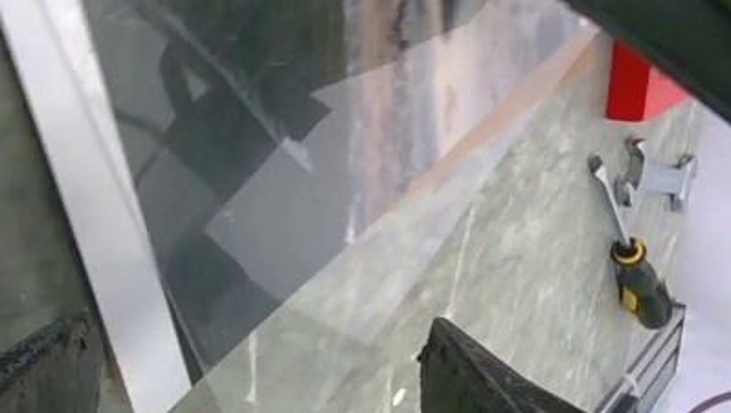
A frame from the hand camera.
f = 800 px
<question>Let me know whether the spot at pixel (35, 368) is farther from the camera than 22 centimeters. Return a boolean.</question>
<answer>false</answer>
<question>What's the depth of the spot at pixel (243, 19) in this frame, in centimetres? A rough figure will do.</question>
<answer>18 centimeters</answer>
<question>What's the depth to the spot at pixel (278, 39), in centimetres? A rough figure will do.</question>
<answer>19 centimeters</answer>
